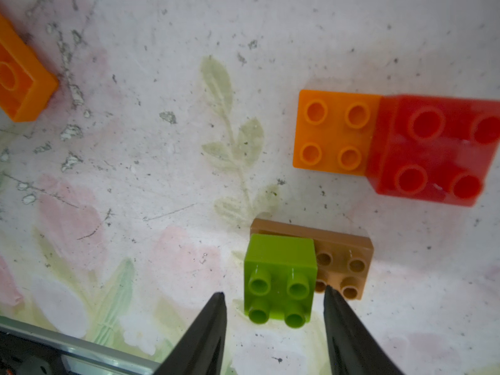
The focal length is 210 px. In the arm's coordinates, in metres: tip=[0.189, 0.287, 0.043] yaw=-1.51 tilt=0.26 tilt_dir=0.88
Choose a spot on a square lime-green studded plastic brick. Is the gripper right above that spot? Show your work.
Square lime-green studded plastic brick: pixel (279, 272)
Going straight down, the gripper lands at: (274, 303)
Error right in the image ≈ 0.002 m
Error up in the image ≈ 0.016 m
Image right, in the arm's axes = (cos(yaw), sin(yaw)) = (cos(-1.51), sin(-1.51)) = (0.061, -0.998)
Image up, in the arm's axes = (-sin(yaw), cos(yaw)) = (0.998, 0.061)
Move = error right · image right + error up · image up = 0.002 · (0.061, -0.998) + 0.016 · (0.998, 0.061) = (0.016, -0.001) m
New position = tip + move = (0.189, 0.287) + (0.016, -0.001) = (0.205, 0.286) m
Distance to move = √(0.016² + (-0.001)²) = 0.016 m
Lined up (within 0.02 m)? 0.016 < 0.02, so yes
